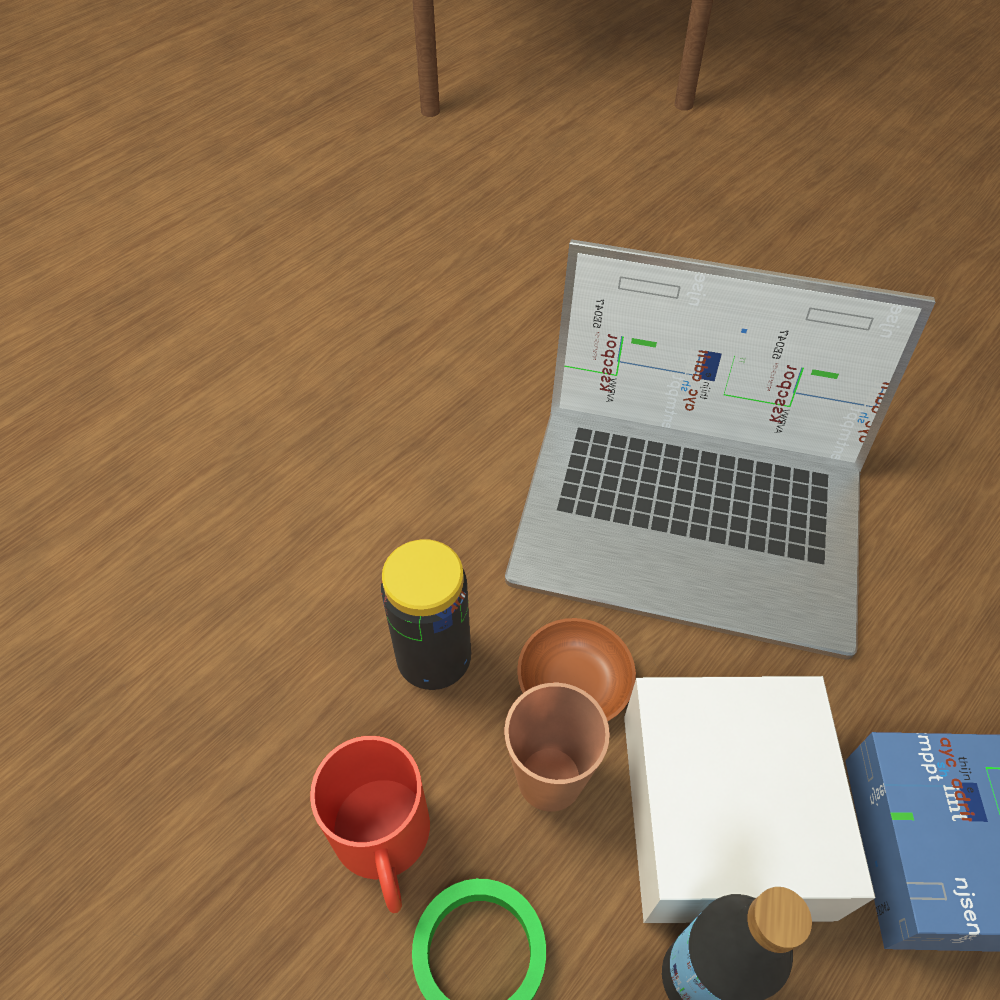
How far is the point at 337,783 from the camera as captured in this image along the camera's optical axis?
27.45 inches

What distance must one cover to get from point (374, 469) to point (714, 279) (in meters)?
0.39

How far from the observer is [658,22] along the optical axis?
1.48m

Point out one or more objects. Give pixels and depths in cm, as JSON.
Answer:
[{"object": "bottle", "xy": [738, 947], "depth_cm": 50.9}, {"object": "cup", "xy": [555, 743], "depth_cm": 74.8}]

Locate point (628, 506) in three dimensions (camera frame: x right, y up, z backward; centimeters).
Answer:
(12.9, -0.7, -89.2)

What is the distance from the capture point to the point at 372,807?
2.390 feet

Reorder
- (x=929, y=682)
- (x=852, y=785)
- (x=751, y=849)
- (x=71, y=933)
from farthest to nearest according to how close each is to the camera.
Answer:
(x=929, y=682), (x=852, y=785), (x=71, y=933), (x=751, y=849)

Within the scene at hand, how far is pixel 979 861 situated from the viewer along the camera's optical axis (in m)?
0.64

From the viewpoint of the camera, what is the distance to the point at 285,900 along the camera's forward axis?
0.69m

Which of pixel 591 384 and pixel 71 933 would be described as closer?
pixel 71 933

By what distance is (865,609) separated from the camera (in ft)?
2.75

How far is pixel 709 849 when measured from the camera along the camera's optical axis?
631 millimetres

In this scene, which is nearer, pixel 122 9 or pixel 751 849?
pixel 751 849

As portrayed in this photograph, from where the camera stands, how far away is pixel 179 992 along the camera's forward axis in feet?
2.15

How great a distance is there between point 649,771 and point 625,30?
126.3cm

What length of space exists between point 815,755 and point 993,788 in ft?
0.46

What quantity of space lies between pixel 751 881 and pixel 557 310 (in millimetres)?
682

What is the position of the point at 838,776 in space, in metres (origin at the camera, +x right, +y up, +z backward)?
(0.252, -0.206, -0.662)
